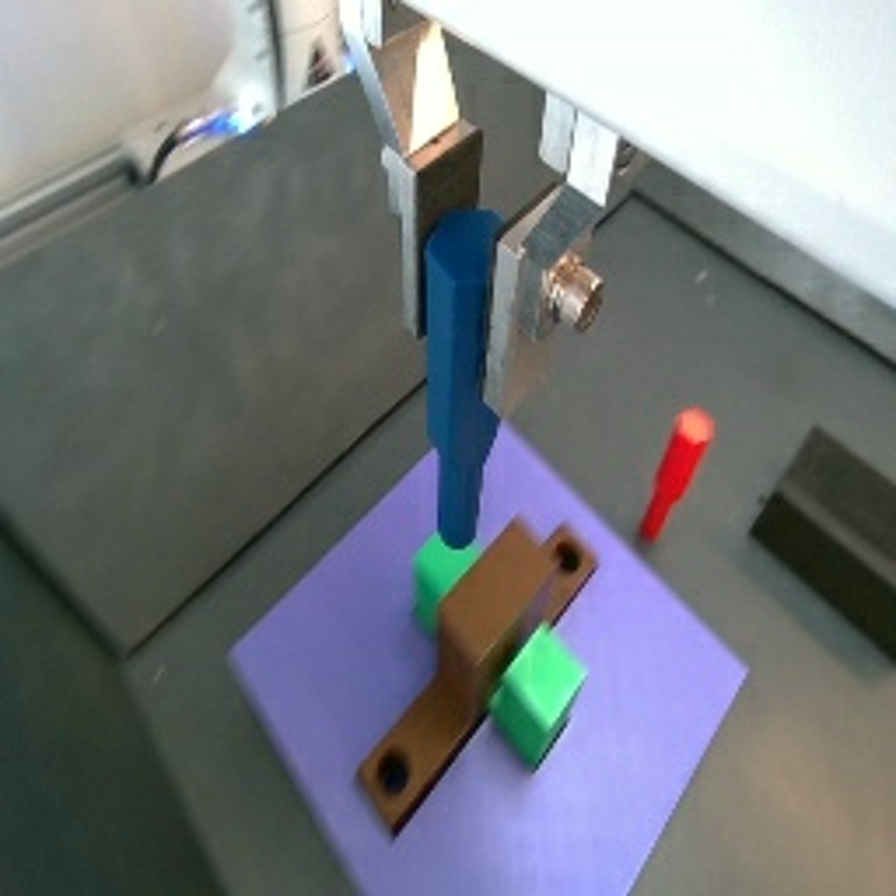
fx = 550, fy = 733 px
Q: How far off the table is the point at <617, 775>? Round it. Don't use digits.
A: five centimetres
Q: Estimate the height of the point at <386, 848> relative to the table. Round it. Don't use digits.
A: five centimetres
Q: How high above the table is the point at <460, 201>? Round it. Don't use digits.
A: thirty centimetres
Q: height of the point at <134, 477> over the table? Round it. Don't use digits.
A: six centimetres
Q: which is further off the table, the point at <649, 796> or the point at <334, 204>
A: the point at <334, 204>
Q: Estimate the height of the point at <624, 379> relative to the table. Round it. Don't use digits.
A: zero centimetres
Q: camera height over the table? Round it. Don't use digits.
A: thirty-eight centimetres
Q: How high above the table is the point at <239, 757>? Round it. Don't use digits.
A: zero centimetres
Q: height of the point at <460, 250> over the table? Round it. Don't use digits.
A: thirty centimetres
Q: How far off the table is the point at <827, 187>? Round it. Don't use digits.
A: thirty-five centimetres
